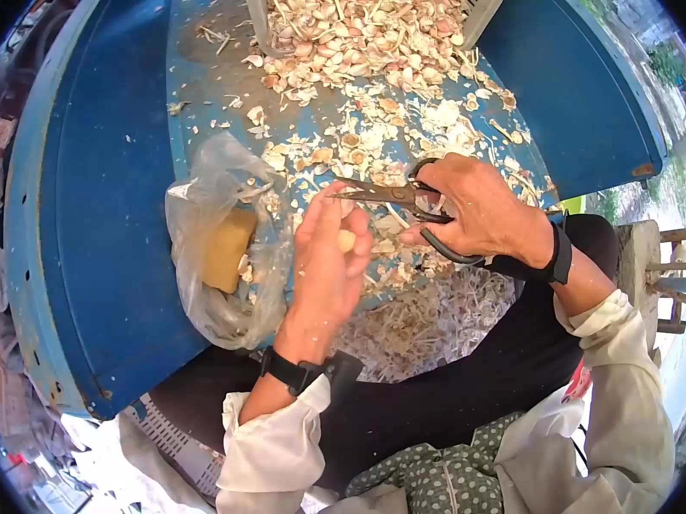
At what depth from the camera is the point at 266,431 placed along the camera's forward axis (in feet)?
0.630

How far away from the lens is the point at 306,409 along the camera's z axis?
21.3cm

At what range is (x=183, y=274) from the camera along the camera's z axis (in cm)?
21.7

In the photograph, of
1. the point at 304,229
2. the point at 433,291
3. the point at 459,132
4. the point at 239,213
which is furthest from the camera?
the point at 433,291

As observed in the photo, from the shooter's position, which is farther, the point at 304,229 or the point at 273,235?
the point at 273,235

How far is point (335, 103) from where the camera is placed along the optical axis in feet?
1.116

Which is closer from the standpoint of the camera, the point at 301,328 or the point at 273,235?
the point at 301,328

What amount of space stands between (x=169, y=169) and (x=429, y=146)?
1.251ft

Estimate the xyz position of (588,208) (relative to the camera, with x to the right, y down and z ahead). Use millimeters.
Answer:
(1025, -204, 726)

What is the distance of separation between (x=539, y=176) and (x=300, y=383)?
1.588 ft

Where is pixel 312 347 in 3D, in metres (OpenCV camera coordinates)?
(-0.027, 0.081, 0.226)

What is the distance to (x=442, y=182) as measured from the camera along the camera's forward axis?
0.221 m

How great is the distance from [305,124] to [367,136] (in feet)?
0.294

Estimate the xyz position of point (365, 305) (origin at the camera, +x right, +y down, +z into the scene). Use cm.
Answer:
(3.0, 6.3, 33.9)

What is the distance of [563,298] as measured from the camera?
20.9 centimetres

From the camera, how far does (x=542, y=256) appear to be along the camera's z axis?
0.196 m

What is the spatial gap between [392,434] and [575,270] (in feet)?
0.943

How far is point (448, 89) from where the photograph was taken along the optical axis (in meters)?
0.356

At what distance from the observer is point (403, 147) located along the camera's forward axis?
1.125 feet

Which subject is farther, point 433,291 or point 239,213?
point 433,291

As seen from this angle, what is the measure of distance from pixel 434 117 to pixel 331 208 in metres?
0.251

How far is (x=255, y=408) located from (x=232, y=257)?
0.170 metres

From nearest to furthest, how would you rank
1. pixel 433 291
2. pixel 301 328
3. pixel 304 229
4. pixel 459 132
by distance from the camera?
pixel 301 328 → pixel 304 229 → pixel 459 132 → pixel 433 291
